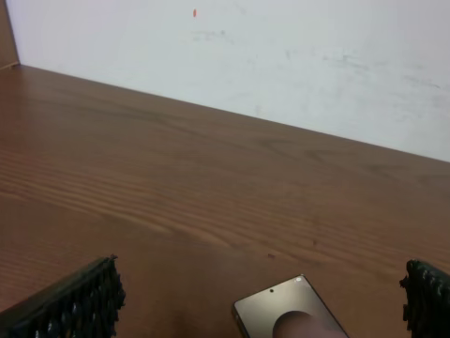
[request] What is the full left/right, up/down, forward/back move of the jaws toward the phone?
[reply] right: 0.5 in, down: 5.9 in, forward: 4.2 in
